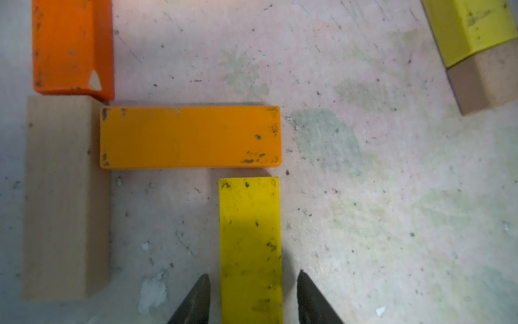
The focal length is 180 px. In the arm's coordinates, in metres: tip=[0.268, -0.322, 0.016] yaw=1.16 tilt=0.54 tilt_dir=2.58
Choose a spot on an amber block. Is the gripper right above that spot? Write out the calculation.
Amber block: at (190, 138)
Spot straight below the gripper: (253, 275)
Gap right in the image ~ -0.031 m
Gap up in the image ~ 0.065 m
Image right, in the arm's axes = (cos(yaw), sin(yaw)) = (cos(1.16), sin(1.16)) = (0.399, 0.917)
Image up, in the arm's axes = (-sin(yaw), cos(yaw)) = (-0.917, 0.399)
Move = gap right * image right + gap up * image up = -0.031 * (0.399, 0.917) + 0.065 * (-0.917, 0.399) = (-0.072, -0.002) m
Goal = tip + move = (0.268, -0.322) + (-0.072, -0.002) = (0.196, -0.324) m
Length of the move = sqrt((-0.072)**2 + (-0.002)**2) = 0.072 m
Lined up (within 0.02 m)? 0.072 >= 0.02, so no
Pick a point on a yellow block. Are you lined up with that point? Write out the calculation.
Yellow block: at (249, 238)
Spot straight below the gripper: (253, 275)
Gap right in the image ~ -0.002 m
Gap up in the image ~ 0.021 m
Image right, in the arm's axes = (cos(yaw), sin(yaw)) = (cos(1.16), sin(1.16)) = (0.399, 0.917)
Image up, in the arm's axes = (-sin(yaw), cos(yaw)) = (-0.917, 0.399)
Move = gap right * image right + gap up * image up = -0.002 * (0.399, 0.917) + 0.021 * (-0.917, 0.399) = (-0.020, 0.007) m
Goal = tip + move = (0.268, -0.322) + (-0.020, 0.007) = (0.248, -0.315) m
Length of the move = sqrt((-0.020)**2 + 0.007**2) = 0.021 m
Lined up (within 0.02 m)? 0.021 >= 0.02, so no
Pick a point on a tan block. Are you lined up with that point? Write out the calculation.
Tan block: at (60, 196)
Spot straight below the gripper: (253, 275)
Gap right in the image ~ -0.087 m
Gap up in the image ~ 0.040 m
Image right, in the arm's axes = (cos(yaw), sin(yaw)) = (cos(1.16), sin(1.16)) = (0.399, 0.917)
Image up, in the arm's axes = (-sin(yaw), cos(yaw)) = (-0.917, 0.399)
Move = gap right * image right + gap up * image up = -0.087 * (0.399, 0.917) + 0.040 * (-0.917, 0.399) = (-0.071, -0.064) m
Goal = tip + move = (0.268, -0.322) + (-0.071, -0.064) = (0.197, -0.386) m
Length of the move = sqrt((-0.071)**2 + (-0.064)**2) = 0.096 m
Lined up (within 0.02 m)? 0.096 >= 0.02, so no
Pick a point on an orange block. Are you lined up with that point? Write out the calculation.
Orange block: at (67, 47)
Spot straight below the gripper: (253, 275)
Gap right in the image ~ -0.086 m
Gap up in the image ~ 0.104 m
Image right, in the arm's axes = (cos(yaw), sin(yaw)) = (cos(1.16), sin(1.16)) = (0.399, 0.917)
Image up, in the arm's axes = (-sin(yaw), cos(yaw)) = (-0.917, 0.399)
Move = gap right * image right + gap up * image up = -0.086 * (0.399, 0.917) + 0.104 * (-0.917, 0.399) = (-0.130, -0.037) m
Goal = tip + move = (0.268, -0.322) + (-0.130, -0.037) = (0.138, -0.359) m
Length of the move = sqrt((-0.130)**2 + (-0.037)**2) = 0.135 m
Lined up (within 0.02 m)? 0.135 >= 0.02, so no
